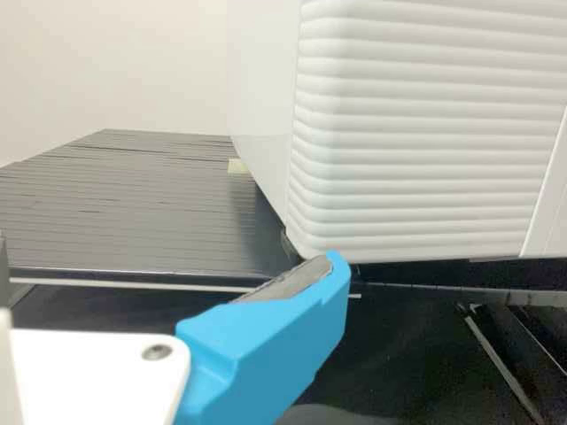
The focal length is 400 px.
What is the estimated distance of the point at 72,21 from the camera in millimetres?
824

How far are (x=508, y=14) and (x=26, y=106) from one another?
38.75 inches

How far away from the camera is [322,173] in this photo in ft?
0.607

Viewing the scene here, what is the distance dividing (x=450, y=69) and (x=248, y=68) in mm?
218

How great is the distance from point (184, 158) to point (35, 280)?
36.1cm

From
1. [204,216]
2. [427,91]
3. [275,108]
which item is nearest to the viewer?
[427,91]

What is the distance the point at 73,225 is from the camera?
1.118 ft

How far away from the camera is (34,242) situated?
308 mm

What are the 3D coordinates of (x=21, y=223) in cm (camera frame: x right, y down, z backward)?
(-22.1, 1.0, -33.9)

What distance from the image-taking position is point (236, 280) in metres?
0.273

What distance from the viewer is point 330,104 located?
172mm

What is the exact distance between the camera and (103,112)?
2.904ft

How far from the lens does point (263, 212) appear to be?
0.394 meters

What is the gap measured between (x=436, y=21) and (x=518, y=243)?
0.412 feet

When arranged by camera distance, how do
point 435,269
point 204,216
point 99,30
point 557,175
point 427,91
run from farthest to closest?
point 99,30
point 204,216
point 435,269
point 557,175
point 427,91

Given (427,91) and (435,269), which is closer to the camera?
(427,91)

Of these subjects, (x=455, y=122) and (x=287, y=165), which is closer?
(x=455, y=122)

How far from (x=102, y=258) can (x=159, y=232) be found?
0.186ft

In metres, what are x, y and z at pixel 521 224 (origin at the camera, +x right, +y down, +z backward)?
(0.125, 0.007, -0.211)

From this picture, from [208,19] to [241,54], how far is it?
501 mm

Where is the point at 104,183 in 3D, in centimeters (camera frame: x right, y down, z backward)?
(-20.4, -3.2, -45.9)

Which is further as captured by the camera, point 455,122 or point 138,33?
point 138,33

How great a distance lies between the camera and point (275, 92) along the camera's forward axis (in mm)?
247
